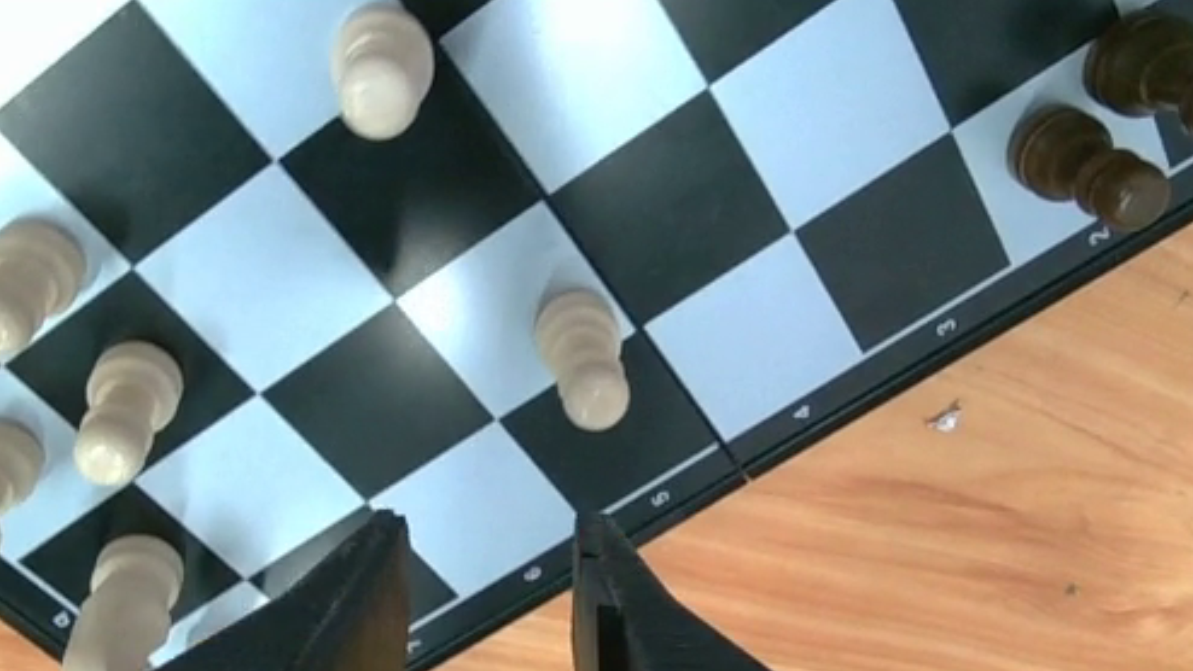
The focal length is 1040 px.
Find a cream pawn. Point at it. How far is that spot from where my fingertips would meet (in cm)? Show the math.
Where the fingertips would meet: pixel (489, 538), depth ≈ 14.9 cm
Cream pawn: pixel (585, 356), depth ≈ 17.4 cm
Ahead = object depth - fingertip depth = 17.4 - 14.9 = 2.5 cm
Right of the fingertips ≈ 1.5 cm
Down from the fingertips ≈ -2.7 cm
Total distance = √(ahead² + right² + down²) = √(2.5² + 1.5² + (-2.7)²) = 4.0 cm
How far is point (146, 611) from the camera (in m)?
0.191
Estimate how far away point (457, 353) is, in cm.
19.2
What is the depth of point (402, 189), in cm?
17.4
